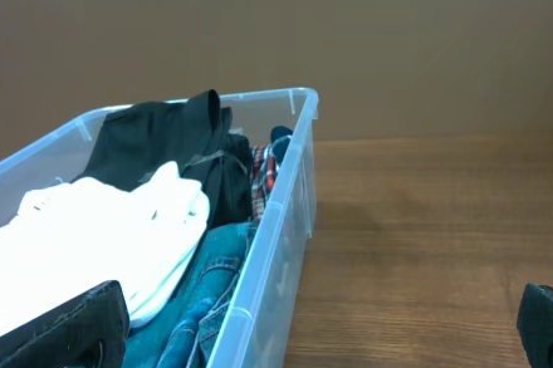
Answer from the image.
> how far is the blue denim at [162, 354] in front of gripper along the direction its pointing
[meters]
About 0.069 m
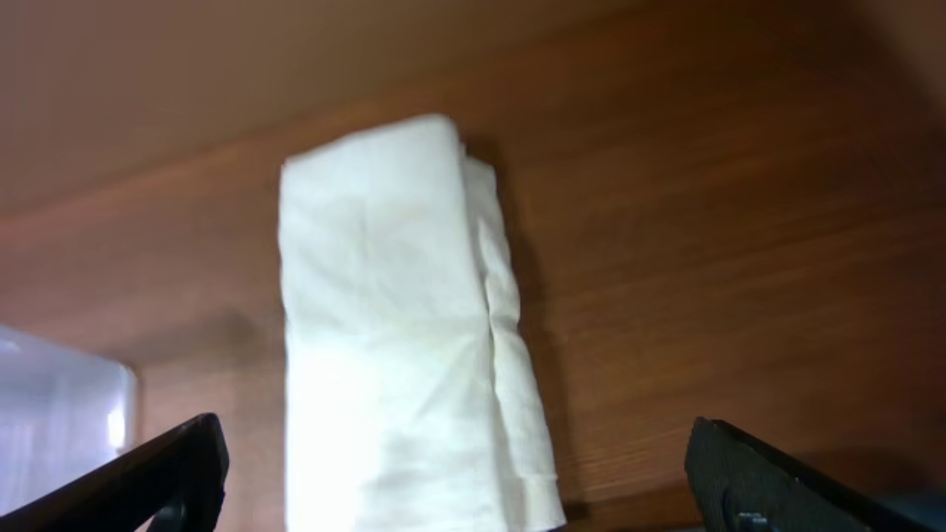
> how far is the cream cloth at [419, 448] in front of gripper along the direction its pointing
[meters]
About 0.152 m
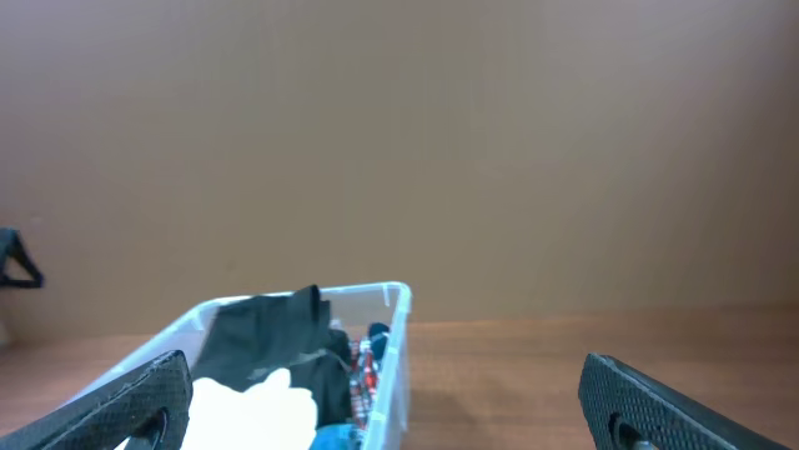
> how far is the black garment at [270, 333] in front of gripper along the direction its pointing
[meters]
About 0.282 m
